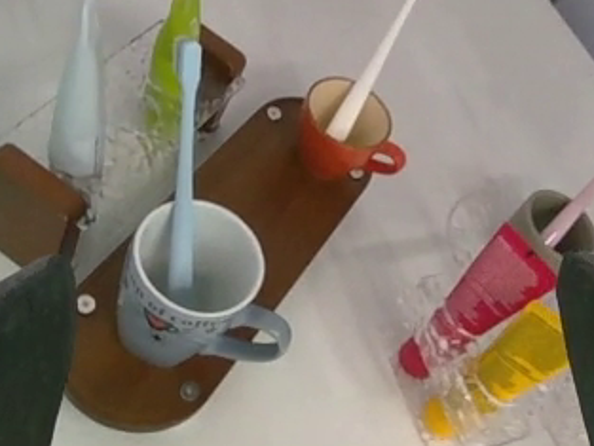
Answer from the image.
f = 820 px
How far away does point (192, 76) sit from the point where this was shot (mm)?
405
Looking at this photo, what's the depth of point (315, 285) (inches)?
22.9
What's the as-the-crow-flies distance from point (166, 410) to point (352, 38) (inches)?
16.2
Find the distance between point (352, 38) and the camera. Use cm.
74.5
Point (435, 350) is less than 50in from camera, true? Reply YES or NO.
YES
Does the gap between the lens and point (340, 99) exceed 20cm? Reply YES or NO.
YES
